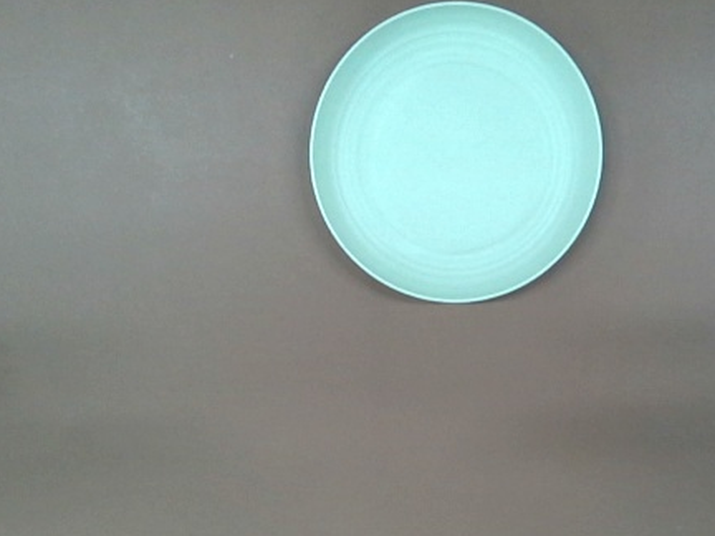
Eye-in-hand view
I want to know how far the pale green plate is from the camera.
0.51 meters

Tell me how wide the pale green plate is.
0.23 meters

